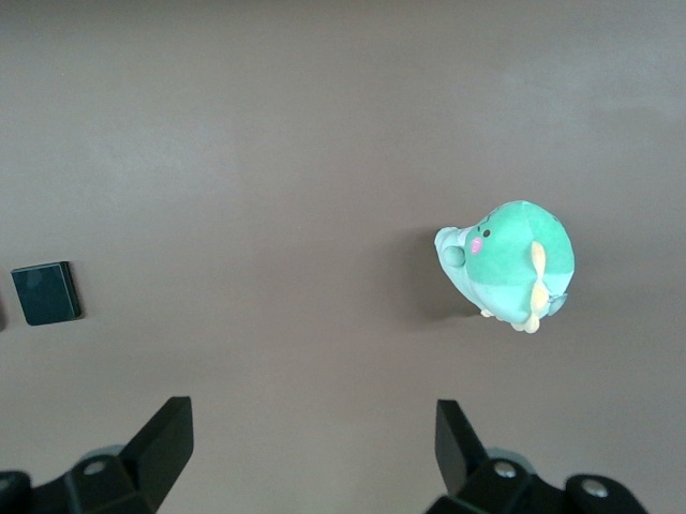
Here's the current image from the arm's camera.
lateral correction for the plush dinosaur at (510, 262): right
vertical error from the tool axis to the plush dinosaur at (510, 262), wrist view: up 29 millimeters
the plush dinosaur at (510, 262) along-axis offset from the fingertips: 228 millimeters
